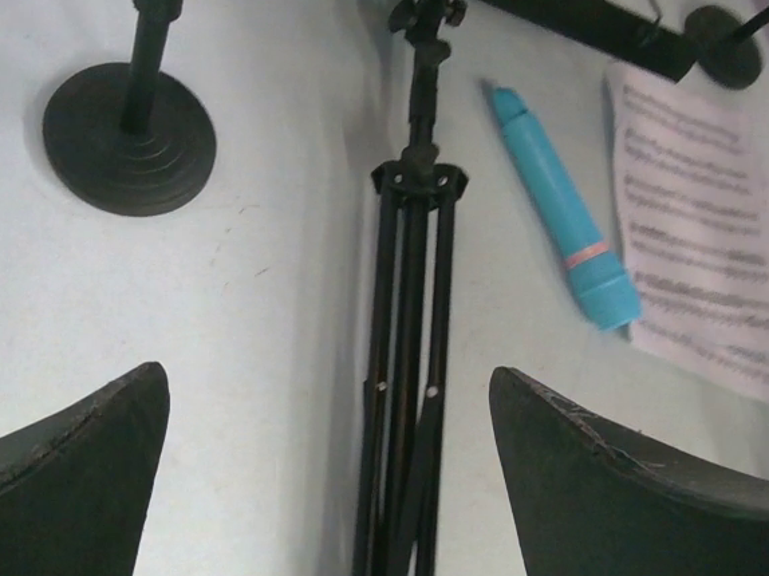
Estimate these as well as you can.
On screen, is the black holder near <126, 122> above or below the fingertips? above
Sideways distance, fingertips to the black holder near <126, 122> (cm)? left: 13.0 cm
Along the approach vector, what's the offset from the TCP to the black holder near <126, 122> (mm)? 246 mm
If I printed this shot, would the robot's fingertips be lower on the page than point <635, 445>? no
